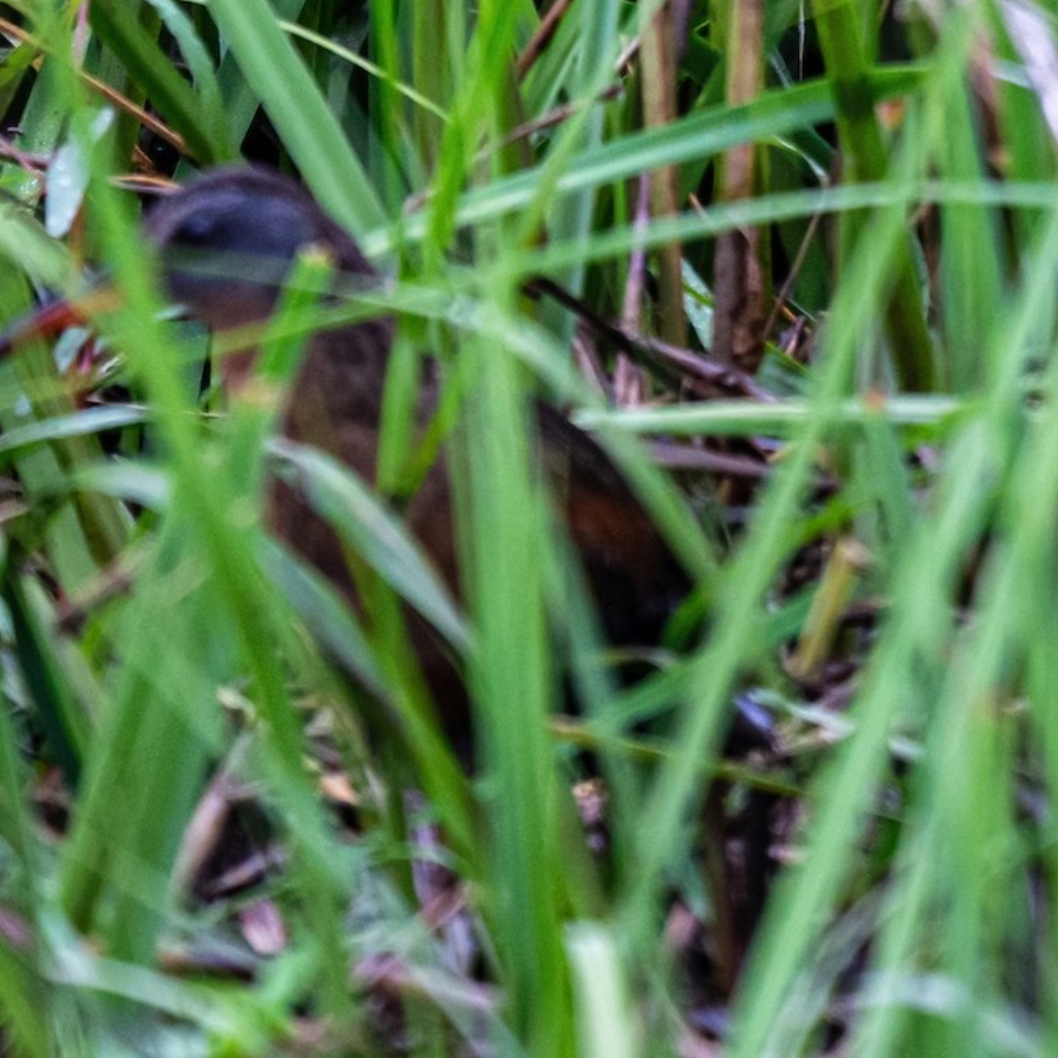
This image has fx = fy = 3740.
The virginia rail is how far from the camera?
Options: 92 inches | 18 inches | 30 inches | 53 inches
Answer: 30 inches
